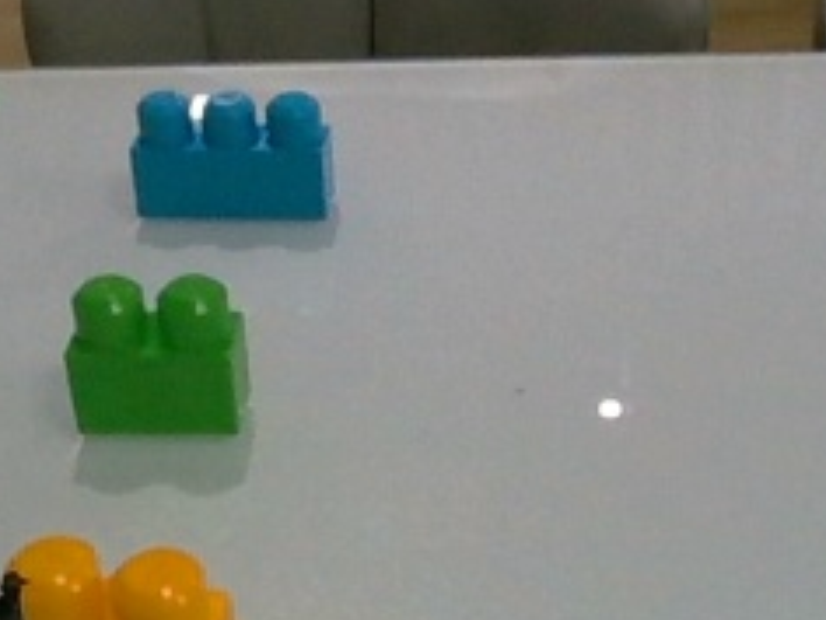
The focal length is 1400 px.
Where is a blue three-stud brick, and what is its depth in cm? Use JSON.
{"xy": [225, 169], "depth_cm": 68.9}
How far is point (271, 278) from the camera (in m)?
0.657
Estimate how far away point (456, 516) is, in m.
0.507
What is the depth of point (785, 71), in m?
0.865
